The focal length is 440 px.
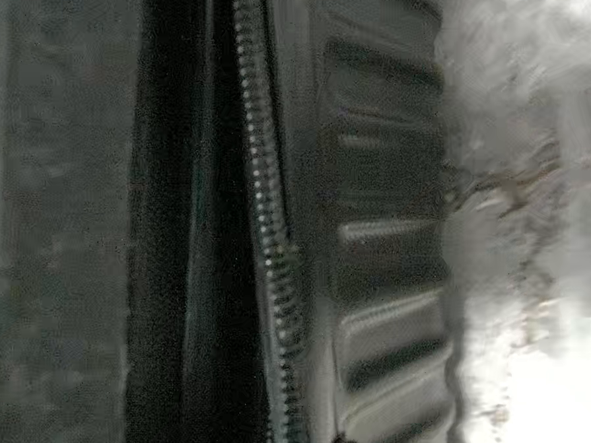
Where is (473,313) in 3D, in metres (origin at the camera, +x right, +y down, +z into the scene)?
(0.063, 0.030, 0.153)

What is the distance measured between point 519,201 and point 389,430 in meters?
0.078

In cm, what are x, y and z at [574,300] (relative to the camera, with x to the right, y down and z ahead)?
(8.2, 2.2, 12.5)

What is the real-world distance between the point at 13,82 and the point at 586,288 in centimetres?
14.0

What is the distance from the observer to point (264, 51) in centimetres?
8.1

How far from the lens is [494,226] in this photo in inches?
5.72

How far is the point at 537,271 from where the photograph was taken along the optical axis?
13.4 cm

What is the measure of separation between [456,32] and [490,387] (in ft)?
0.382

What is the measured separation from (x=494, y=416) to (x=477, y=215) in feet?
0.210

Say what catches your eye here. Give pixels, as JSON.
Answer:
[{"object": "zippers", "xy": [265, 215]}]

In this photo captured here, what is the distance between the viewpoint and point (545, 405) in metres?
0.132

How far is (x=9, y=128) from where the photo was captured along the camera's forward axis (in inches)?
2.56

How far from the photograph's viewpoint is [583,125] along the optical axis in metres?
0.122

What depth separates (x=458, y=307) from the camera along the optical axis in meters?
0.158

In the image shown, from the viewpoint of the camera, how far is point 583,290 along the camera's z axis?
4.84 inches
